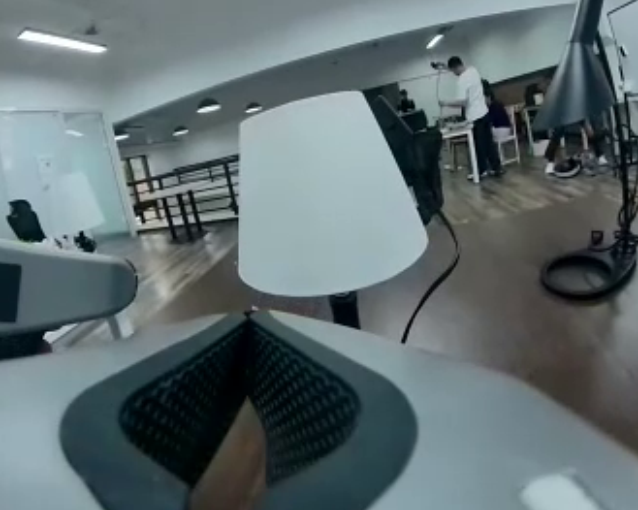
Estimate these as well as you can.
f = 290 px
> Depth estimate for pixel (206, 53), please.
3.36 m
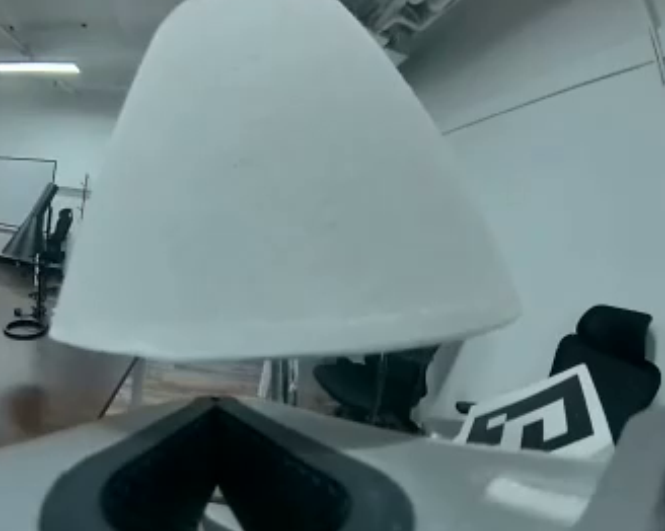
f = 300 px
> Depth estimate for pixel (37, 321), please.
0.69 m
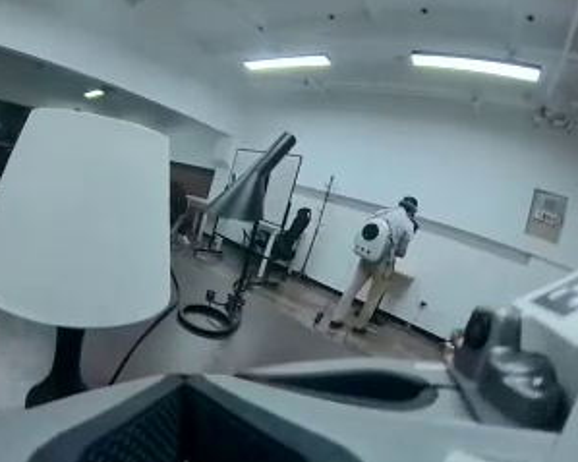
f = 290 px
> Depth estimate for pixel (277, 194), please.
3.58 m
